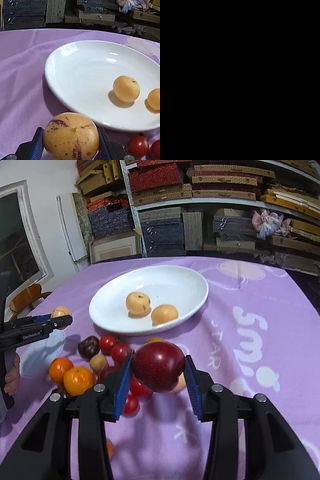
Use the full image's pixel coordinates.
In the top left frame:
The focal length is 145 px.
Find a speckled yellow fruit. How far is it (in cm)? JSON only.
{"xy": [70, 138], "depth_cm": 9.8}
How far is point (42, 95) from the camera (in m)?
0.237
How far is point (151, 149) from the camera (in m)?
0.164
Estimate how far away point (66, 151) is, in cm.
9.8
